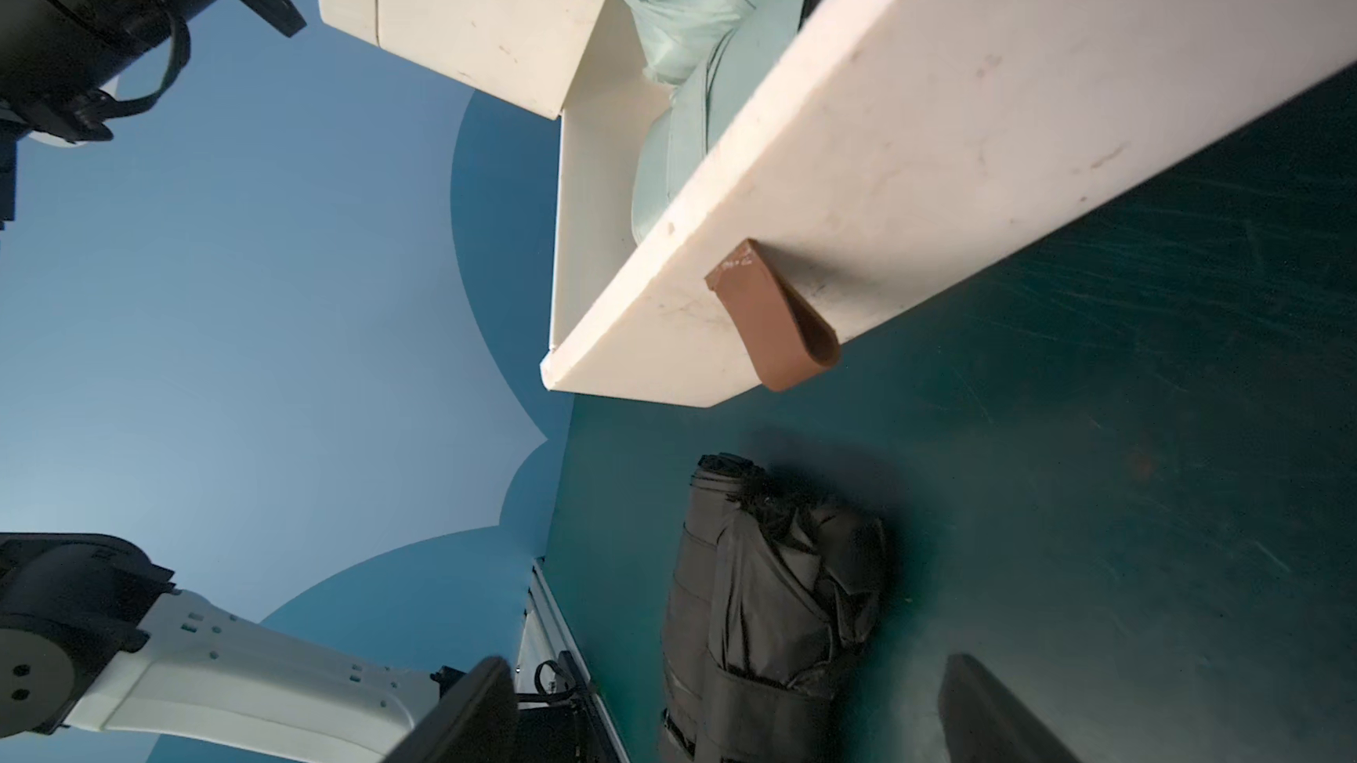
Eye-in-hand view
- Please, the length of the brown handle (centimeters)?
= 3.7
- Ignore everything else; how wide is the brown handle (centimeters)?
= 1.7
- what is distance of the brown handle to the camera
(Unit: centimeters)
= 12.3
